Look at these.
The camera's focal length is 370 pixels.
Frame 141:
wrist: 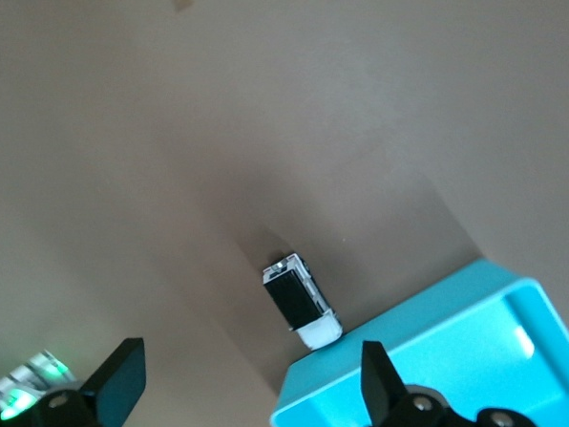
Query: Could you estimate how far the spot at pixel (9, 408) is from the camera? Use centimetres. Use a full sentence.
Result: The depth at the spot at pixel (9, 408) is 51.5 cm.
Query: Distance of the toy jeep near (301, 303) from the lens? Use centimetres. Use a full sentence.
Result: In camera coordinates, the toy jeep near (301, 303) has a depth of 43.7 cm.
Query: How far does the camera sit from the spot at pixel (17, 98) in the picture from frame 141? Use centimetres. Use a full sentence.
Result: The camera is separated from the spot at pixel (17, 98) in the picture from frame 141 by 47.6 cm.
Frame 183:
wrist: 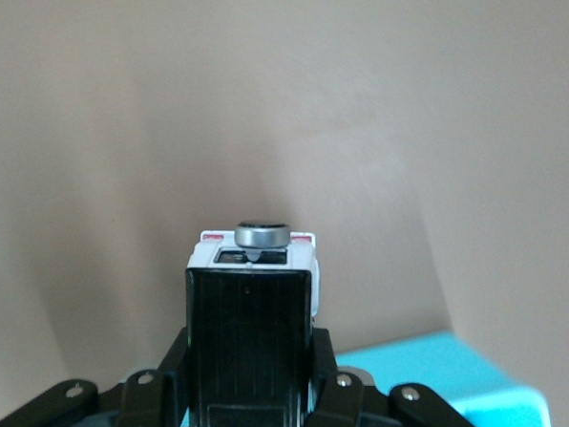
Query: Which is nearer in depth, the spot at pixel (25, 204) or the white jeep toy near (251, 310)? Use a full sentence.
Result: Of the spot at pixel (25, 204) and the white jeep toy near (251, 310), the one in front from the camera's view is the white jeep toy near (251, 310).
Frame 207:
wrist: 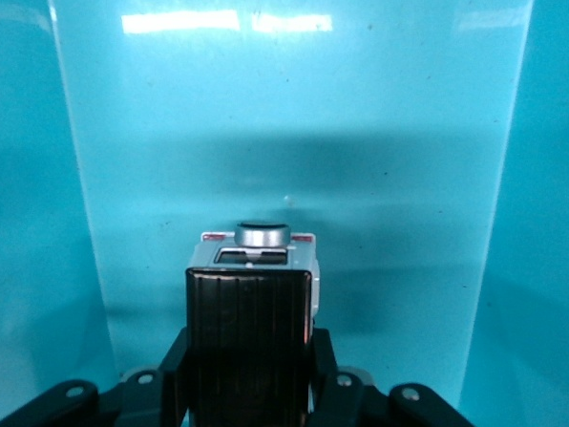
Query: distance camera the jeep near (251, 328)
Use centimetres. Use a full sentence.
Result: The distance between the camera and the jeep near (251, 328) comes out to 12.7 cm.
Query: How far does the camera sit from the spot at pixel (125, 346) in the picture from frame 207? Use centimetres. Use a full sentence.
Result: The depth of the spot at pixel (125, 346) in the picture from frame 207 is 22.4 cm.
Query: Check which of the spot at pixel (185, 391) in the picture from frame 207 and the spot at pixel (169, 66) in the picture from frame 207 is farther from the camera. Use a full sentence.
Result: Comparing how far the spot at pixel (185, 391) in the picture from frame 207 and the spot at pixel (169, 66) in the picture from frame 207 are from the camera, the farther is the spot at pixel (169, 66) in the picture from frame 207.
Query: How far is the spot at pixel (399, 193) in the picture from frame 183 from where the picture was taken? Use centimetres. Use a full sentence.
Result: The spot at pixel (399, 193) in the picture from frame 183 sits 30.0 cm from the camera.
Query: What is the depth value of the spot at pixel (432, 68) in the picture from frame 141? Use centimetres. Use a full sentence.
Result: The range from the camera to the spot at pixel (432, 68) in the picture from frame 141 is 42.2 cm.
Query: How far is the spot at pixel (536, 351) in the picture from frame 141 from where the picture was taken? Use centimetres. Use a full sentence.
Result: The range from the camera to the spot at pixel (536, 351) in the picture from frame 141 is 47.4 cm.
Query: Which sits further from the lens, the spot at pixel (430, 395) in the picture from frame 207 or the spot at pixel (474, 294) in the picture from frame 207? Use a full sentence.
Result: In terms of distance to the camera, between the spot at pixel (474, 294) in the picture from frame 207 and the spot at pixel (430, 395) in the picture from frame 207 the larger belongs to the spot at pixel (474, 294) in the picture from frame 207.
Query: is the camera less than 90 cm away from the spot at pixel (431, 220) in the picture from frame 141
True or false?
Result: true
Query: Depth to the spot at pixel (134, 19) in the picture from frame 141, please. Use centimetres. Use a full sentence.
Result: The spot at pixel (134, 19) in the picture from frame 141 has a depth from the camera of 44.3 cm.
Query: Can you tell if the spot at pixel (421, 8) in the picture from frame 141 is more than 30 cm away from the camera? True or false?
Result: true
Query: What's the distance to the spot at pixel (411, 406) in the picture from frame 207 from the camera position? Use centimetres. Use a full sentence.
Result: The range from the camera to the spot at pixel (411, 406) in the picture from frame 207 is 10.2 cm.
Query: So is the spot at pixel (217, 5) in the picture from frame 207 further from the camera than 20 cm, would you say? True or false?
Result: false
